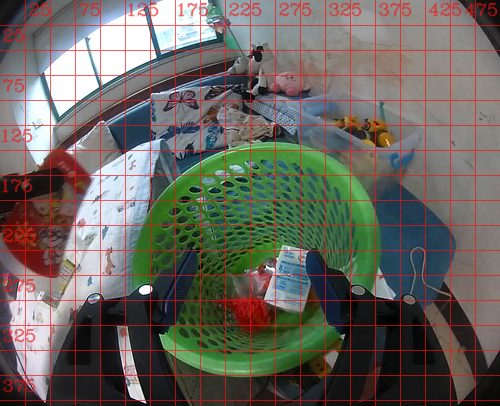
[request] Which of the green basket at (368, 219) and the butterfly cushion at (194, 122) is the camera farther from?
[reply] the butterfly cushion
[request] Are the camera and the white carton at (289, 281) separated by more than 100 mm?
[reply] yes
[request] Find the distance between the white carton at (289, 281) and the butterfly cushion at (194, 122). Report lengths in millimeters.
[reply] 1026 mm
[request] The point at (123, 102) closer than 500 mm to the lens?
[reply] no
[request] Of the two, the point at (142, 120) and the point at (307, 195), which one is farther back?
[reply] the point at (142, 120)
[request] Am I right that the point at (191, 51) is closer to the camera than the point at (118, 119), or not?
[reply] no
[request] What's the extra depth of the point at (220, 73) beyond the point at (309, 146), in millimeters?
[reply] 454 mm
